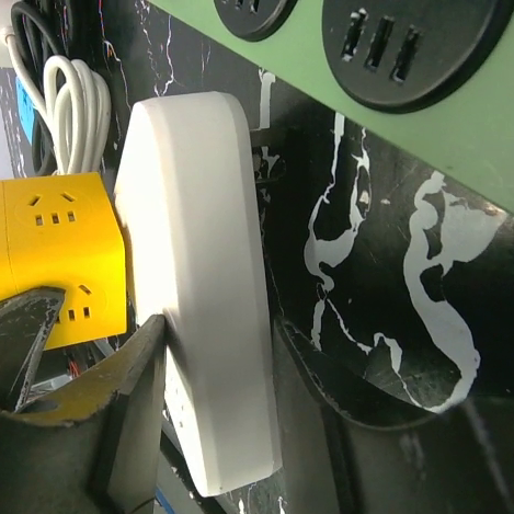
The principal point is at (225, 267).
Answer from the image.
> Relative to the point where the closed fingertips meet, find the position of the green power strip along the camera axes x right, y down, z forward. Give the answer in cm.
4.4, -4.0, -8.3
> What translation, in cm, carries the fingertip point onto the yellow cube socket? Express it along the camera axes: x right, y down, z forward.
-7.3, -3.4, 2.0
> I'm trying to figure out where the white triangular socket adapter is compared to the tips of the gripper fingers. Can you give me x, y, z in cm? The axes follow the camera: x right, y down, z forward.
-0.9, -3.7, -3.0
